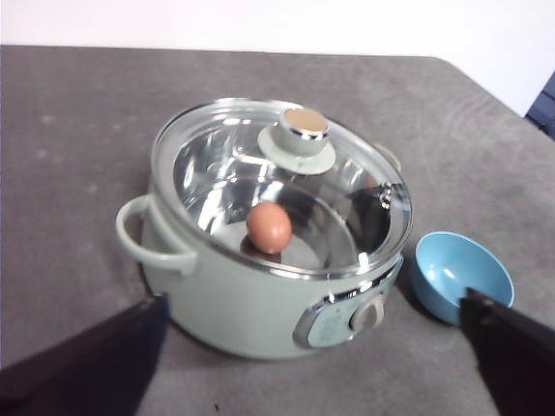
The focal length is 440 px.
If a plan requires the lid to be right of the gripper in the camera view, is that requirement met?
no

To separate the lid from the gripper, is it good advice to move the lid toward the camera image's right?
no

